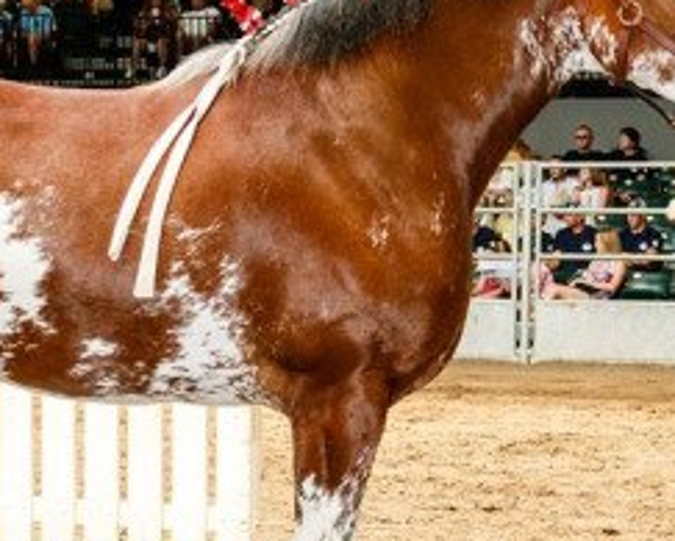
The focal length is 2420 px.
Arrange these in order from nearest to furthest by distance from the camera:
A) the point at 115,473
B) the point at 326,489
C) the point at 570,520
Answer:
1. the point at 326,489
2. the point at 115,473
3. the point at 570,520

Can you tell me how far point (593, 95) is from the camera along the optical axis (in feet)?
88.6

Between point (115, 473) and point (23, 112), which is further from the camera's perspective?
point (115, 473)

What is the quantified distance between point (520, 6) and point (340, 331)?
96 cm

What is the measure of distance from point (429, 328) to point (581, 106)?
826 inches

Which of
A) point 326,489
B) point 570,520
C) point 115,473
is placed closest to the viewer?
point 326,489

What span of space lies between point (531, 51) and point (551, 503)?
22.3 ft

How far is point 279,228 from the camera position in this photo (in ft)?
19.7

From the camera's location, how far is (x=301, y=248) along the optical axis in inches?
236

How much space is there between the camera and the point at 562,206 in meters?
22.9

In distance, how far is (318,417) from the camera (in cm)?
599

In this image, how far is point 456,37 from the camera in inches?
242

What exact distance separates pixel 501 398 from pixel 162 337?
41.6ft

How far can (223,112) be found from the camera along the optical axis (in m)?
6.18

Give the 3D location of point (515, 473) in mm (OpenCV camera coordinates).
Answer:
(1028, 1173, 13964)

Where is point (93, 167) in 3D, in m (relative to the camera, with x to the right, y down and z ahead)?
(-0.62, -0.26, 6.17)

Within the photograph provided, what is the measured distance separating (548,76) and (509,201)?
17215 mm

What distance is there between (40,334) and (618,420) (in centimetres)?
1115

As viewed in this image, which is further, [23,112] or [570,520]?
[570,520]

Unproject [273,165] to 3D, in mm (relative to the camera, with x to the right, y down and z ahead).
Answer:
(-161, -265, 6076)

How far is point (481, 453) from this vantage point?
48.8 ft

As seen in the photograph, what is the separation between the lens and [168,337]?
609 centimetres
